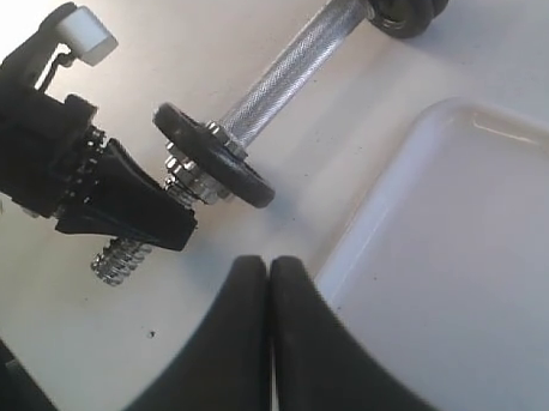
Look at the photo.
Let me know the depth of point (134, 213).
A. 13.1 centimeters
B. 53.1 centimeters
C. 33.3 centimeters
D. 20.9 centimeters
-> C
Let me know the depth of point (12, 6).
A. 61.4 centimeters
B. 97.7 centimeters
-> A
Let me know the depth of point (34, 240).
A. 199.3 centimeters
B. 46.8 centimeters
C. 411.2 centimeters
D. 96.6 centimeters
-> B
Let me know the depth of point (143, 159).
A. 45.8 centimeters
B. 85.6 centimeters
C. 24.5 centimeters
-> A
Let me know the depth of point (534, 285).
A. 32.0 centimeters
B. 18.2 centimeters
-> A
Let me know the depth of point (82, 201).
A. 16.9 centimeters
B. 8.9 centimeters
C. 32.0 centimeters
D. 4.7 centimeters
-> C
